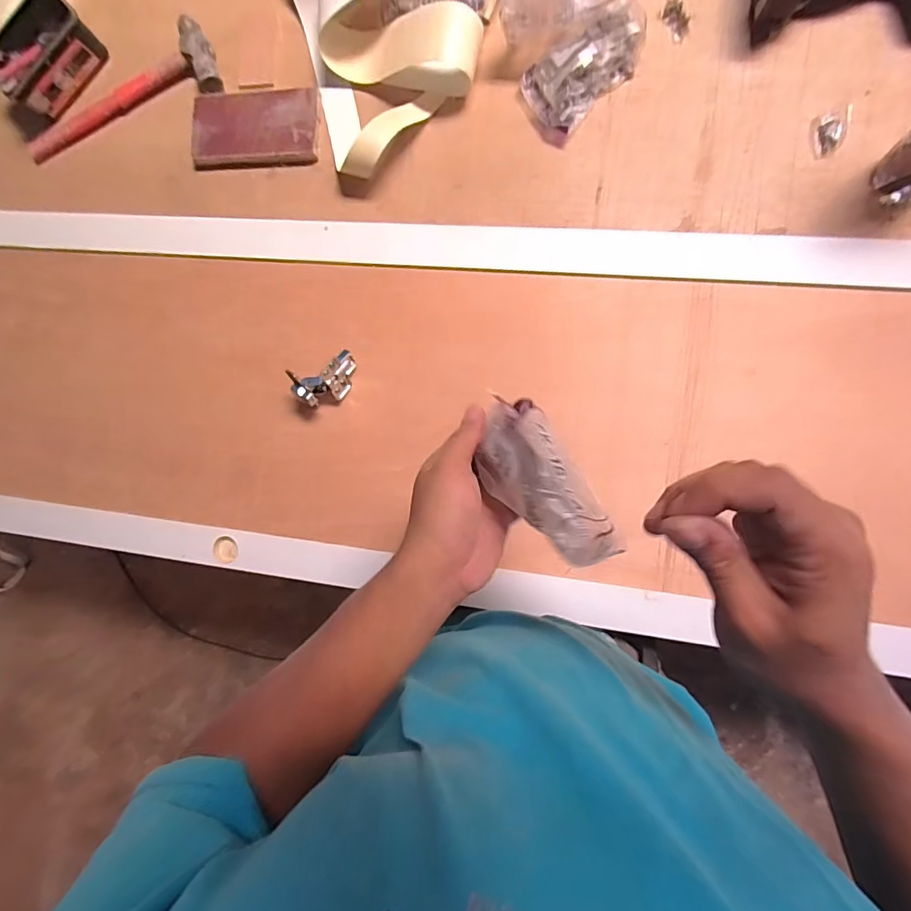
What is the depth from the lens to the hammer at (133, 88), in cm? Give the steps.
Edges: (30, 147), (219, 72)
True span parallel to the image plane ≈ 27.6 cm
Span in the image = sqrt((219 - 30)^2 + (147 - 72)^2) = 203 px
Focal length ≈ 480 px
Distance = focal length * true span / span in the image = 480 * 27.6 / 203 = 65.3 cm
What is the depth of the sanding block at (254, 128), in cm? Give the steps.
Edges: (191, 131), (317, 125)
True span parallel to the image plane ≈ 16.5 cm
Span in the image = sqrt((317 - 191)^2 + (131 - 125)^2) = 126 px
Distance = focal length * true span / span in the image = 480 * 16.5 / 126 = 62.9 cm
